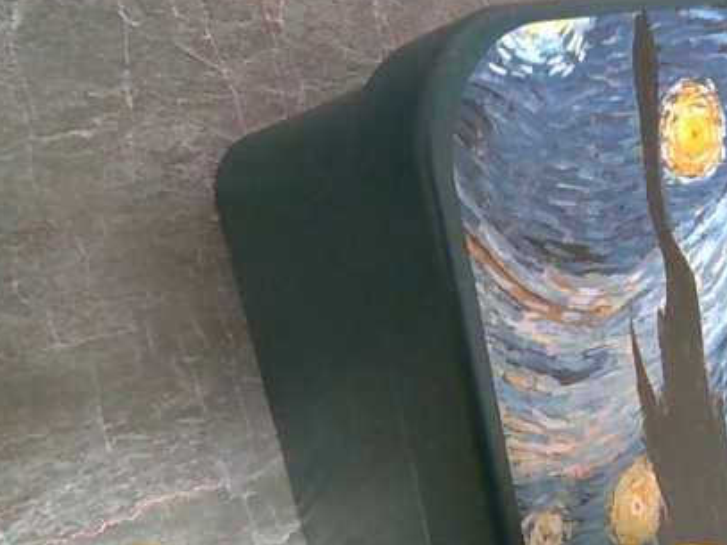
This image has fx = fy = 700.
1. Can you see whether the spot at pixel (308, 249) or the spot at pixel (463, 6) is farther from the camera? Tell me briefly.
The spot at pixel (463, 6), I'd say.
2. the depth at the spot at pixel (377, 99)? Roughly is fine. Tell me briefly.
Maybe 7 cm.
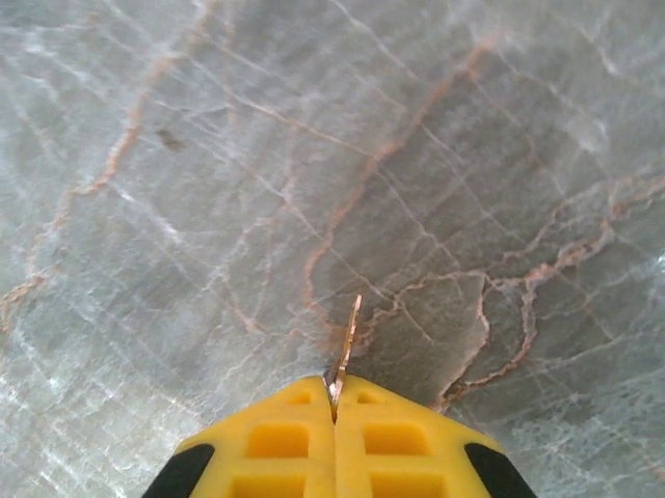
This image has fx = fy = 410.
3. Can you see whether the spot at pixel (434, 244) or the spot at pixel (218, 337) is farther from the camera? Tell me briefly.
The spot at pixel (218, 337), I'd say.
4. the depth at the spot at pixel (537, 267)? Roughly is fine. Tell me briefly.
Maybe 8 cm.
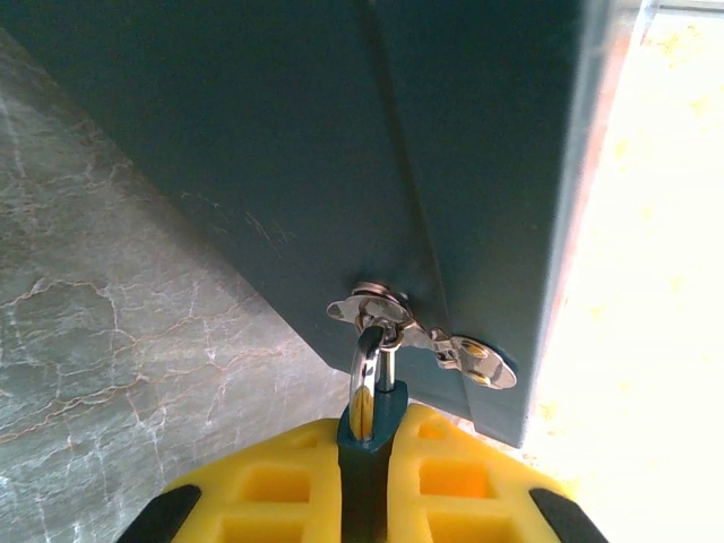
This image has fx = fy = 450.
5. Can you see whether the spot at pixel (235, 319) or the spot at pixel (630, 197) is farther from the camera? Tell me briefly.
The spot at pixel (630, 197), I'd say.
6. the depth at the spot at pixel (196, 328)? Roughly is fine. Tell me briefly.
Maybe 14 cm.
